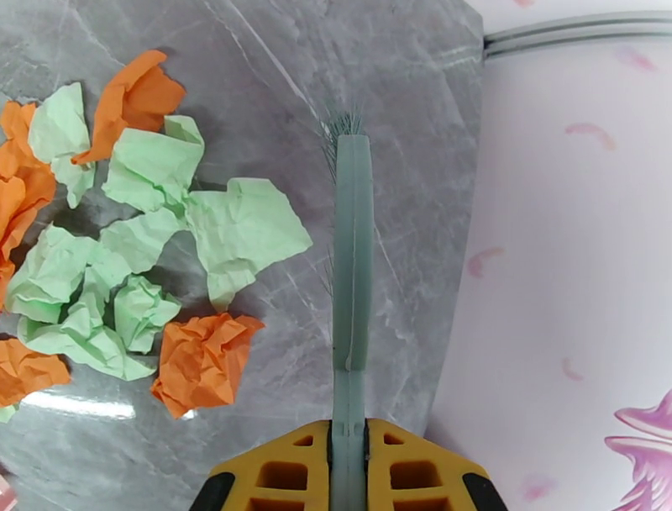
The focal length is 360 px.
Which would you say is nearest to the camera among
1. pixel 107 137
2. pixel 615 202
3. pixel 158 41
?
pixel 107 137

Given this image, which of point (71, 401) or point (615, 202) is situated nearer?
point (71, 401)

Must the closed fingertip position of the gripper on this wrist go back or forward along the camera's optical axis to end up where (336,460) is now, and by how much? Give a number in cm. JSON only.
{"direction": "back", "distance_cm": 2.0}

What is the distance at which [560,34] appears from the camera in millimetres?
349

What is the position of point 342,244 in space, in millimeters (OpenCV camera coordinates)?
(-1, -3, 81)

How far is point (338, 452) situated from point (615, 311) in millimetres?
396

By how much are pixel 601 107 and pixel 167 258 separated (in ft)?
1.664

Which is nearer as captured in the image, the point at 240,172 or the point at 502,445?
the point at 240,172

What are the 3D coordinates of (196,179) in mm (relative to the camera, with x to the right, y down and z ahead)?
(-100, -52, 221)

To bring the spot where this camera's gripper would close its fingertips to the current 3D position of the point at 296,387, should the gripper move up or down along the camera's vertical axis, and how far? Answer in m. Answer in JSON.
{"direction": "down", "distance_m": 0.062}

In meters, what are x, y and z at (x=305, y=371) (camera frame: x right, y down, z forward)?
(-0.034, 0.097, 0.291)

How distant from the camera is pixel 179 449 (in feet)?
0.739

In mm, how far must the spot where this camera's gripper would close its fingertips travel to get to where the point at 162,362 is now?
173

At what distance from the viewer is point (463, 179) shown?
0.397 metres

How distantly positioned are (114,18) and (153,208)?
14.9cm

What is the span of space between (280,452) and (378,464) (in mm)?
23

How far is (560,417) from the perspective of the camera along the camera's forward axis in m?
0.338

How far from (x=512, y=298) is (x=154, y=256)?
409mm

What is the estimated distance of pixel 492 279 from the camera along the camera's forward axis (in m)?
0.450

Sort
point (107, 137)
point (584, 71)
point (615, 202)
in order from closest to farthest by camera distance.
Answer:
point (107, 137), point (615, 202), point (584, 71)

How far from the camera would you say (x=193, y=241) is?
8.88 inches

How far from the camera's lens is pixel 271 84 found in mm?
244

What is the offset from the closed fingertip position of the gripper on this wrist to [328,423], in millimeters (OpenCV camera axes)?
(-6, -6, -5)

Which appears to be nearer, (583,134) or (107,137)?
(107,137)

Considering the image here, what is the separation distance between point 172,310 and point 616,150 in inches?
19.34

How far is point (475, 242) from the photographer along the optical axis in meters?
0.478

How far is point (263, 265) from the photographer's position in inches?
9.90
